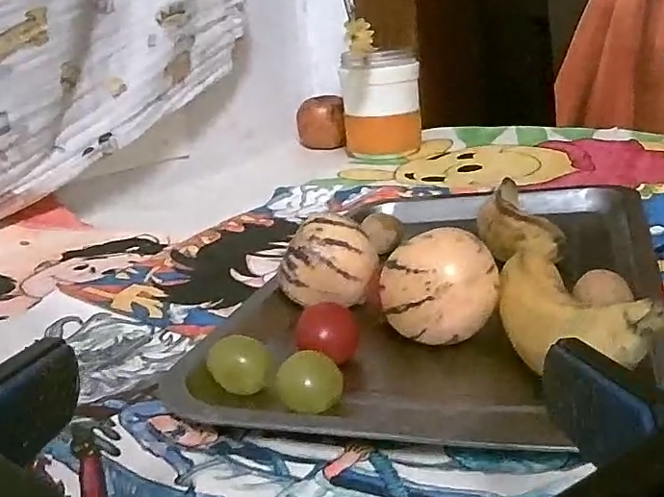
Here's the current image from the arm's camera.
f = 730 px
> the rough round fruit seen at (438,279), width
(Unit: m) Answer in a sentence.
The rough round fruit seen at (438,279) is roughly 0.052 m across.
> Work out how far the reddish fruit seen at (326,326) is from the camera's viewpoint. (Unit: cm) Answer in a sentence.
Seen from the camera, the reddish fruit seen at (326,326) lies at a depth of 30.7 cm.
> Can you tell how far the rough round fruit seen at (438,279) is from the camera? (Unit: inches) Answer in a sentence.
Relative to the camera, the rough round fruit seen at (438,279) sits at a depth of 11.8 in.
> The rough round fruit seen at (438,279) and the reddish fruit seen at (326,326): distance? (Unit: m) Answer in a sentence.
The distance separating the rough round fruit seen at (438,279) and the reddish fruit seen at (326,326) is roughly 0.052 m.
